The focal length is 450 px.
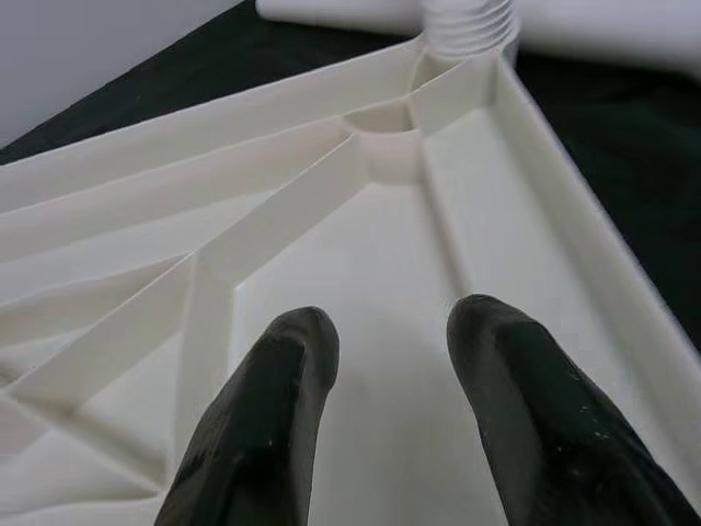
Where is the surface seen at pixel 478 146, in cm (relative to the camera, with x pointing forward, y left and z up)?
(19.2, -5.4, 5.2)

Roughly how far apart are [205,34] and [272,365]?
41.4 centimetres

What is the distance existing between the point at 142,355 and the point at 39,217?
0.398 ft

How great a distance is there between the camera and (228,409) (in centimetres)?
6.3

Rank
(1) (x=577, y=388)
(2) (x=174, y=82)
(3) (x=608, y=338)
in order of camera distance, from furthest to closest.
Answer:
(2) (x=174, y=82), (3) (x=608, y=338), (1) (x=577, y=388)

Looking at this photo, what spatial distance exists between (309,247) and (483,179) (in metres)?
0.077

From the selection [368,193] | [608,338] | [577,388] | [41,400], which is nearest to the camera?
[577,388]

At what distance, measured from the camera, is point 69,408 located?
0.527ft

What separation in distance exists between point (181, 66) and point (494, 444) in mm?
389

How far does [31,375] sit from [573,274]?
19.0 centimetres

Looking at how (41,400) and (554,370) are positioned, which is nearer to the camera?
(554,370)

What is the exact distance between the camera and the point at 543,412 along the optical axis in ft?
0.200

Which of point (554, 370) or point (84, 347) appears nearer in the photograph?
point (554, 370)

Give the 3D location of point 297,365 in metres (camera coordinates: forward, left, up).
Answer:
(0.070, 0.009, -0.016)

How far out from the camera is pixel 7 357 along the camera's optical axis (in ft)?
0.591

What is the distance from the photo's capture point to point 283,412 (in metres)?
0.062

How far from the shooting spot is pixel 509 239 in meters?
0.157

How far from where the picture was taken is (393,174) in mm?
196

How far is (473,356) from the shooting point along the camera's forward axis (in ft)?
0.276

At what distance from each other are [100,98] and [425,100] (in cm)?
31.2

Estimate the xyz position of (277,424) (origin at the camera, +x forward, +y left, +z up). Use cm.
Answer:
(6.0, 1.0, -2.2)

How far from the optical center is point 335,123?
0.667 ft

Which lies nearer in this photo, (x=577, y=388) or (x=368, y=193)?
(x=577, y=388)
